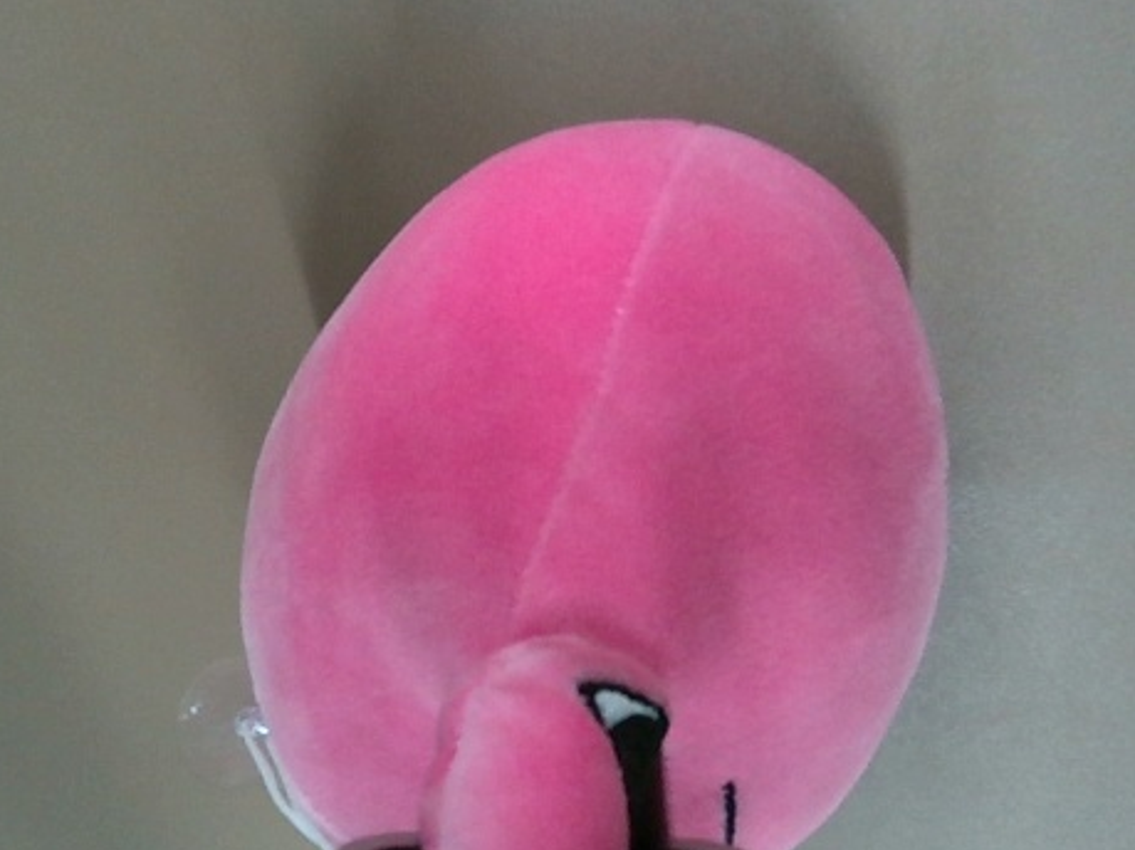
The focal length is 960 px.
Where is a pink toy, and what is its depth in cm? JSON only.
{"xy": [614, 438], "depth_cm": 15.0}
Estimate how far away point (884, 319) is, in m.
0.173
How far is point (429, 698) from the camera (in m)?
0.153
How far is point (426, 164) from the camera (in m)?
0.240
